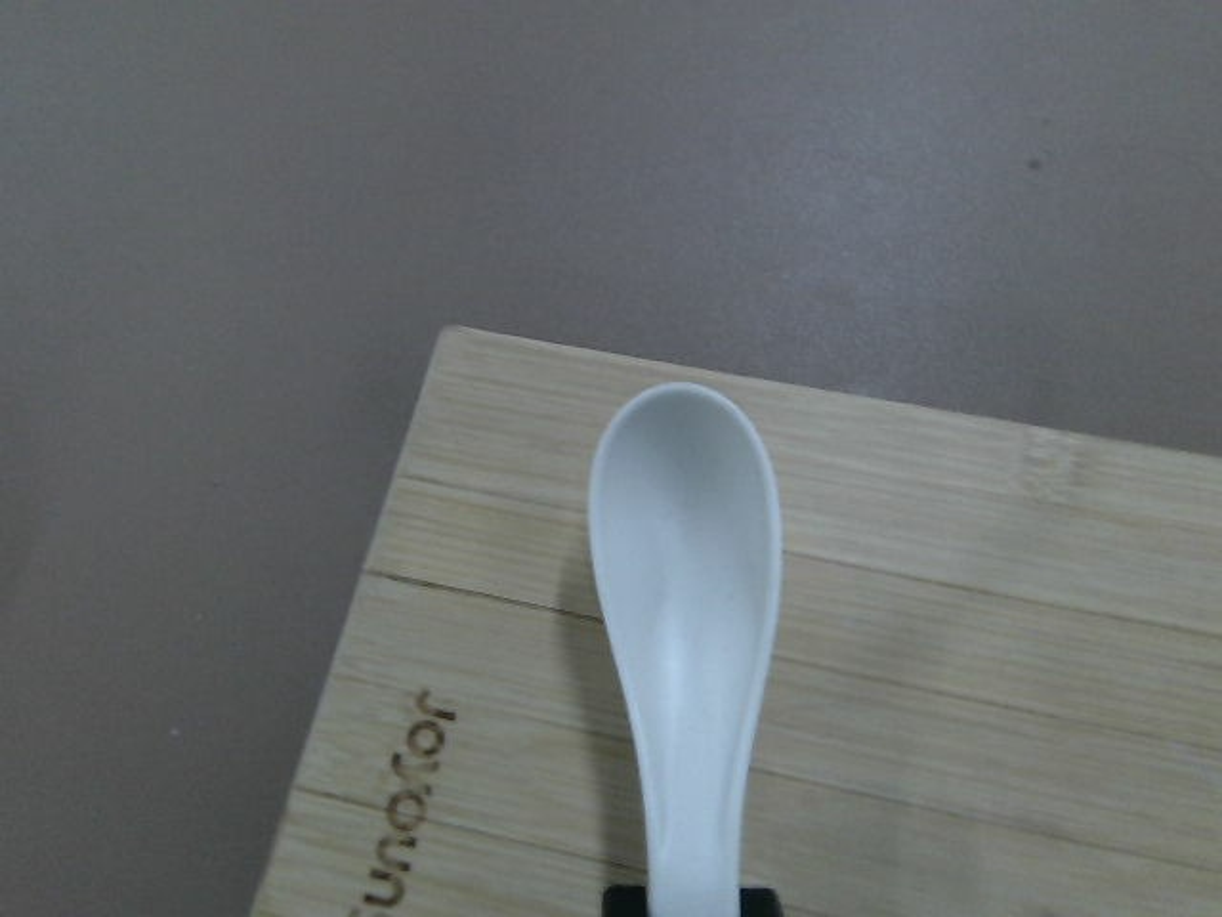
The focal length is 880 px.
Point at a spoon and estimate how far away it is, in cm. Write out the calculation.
Position in the image: (684, 507)
Edges: (613, 650), (770, 650)
Size in the image = 770 - 613 = 157 px
Actual size: about 2.7 cm
Distance from the camera = focal length * actual size / size in the image = 880 * 2.7 / 157 = 15.1 cm
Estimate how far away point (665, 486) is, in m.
0.169
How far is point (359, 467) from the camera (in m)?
0.236
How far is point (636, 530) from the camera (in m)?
0.166
